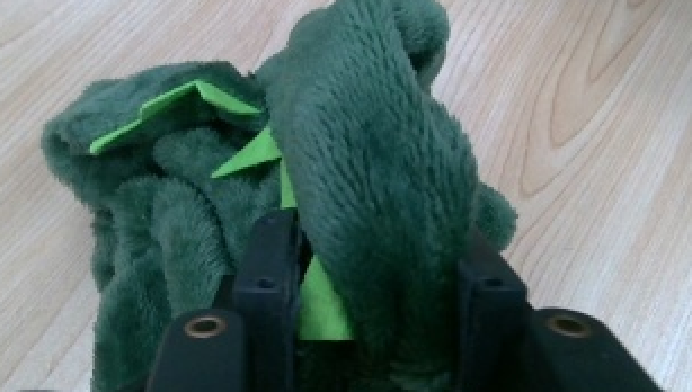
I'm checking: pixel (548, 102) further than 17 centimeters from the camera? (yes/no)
yes
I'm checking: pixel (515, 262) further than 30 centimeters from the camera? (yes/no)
no
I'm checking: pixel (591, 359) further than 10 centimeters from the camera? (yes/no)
no
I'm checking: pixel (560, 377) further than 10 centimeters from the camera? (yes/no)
no
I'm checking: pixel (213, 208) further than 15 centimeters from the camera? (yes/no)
no
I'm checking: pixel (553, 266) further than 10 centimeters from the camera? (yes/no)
yes
